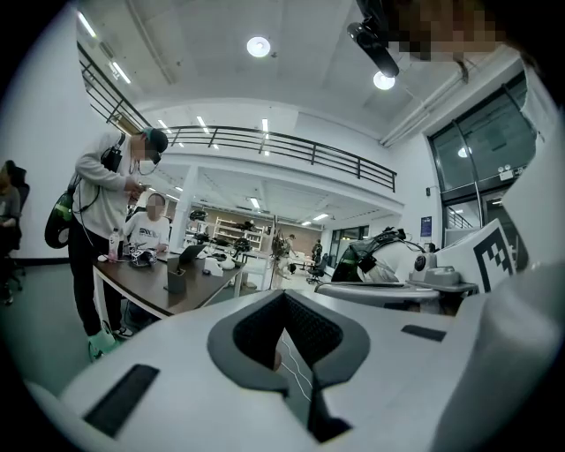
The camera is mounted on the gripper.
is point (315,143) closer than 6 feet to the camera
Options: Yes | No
No
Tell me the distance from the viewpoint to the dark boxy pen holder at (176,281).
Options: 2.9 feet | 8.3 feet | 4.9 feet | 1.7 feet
1.7 feet
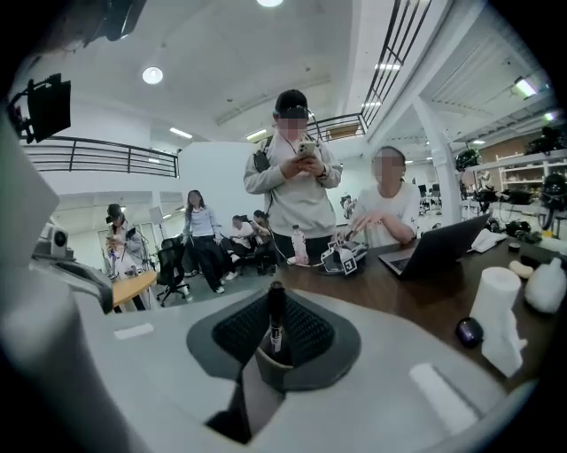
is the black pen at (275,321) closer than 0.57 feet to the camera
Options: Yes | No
Yes
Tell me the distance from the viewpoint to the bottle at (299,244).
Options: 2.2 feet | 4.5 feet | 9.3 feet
2.2 feet
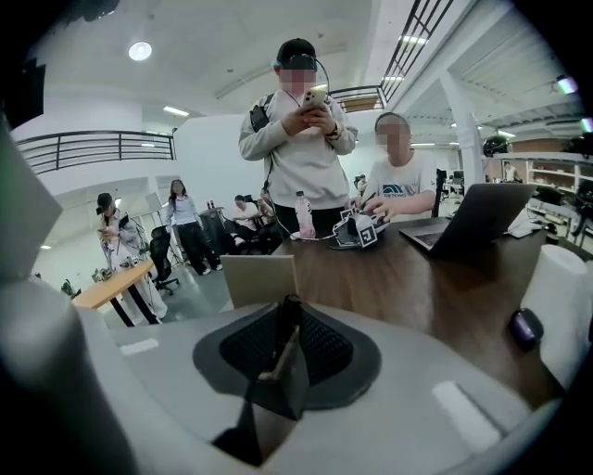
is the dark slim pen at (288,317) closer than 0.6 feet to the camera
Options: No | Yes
Yes
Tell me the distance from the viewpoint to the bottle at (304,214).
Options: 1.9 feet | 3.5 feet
1.9 feet
